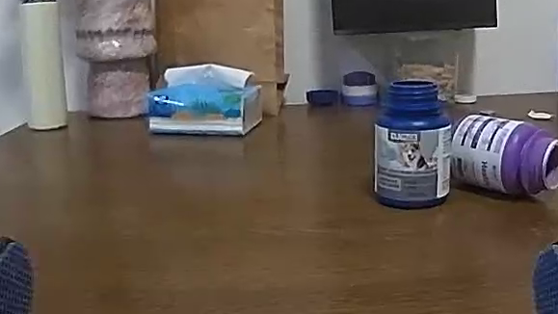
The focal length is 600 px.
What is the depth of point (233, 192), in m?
0.520
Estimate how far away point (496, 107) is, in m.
0.872
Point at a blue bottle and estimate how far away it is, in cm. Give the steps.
Pixel: (411, 167)
Edges: (410, 207), (414, 81)
Size in the image = sqrt((414 - 410)^2 + (207 - 81)^2) = 126 px
Actual size ≈ 10.0 cm
Distance from the camera = focal length * actual size / size in the image = 600 * 10.0 / 126 = 47.6 cm
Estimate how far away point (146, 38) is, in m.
0.893
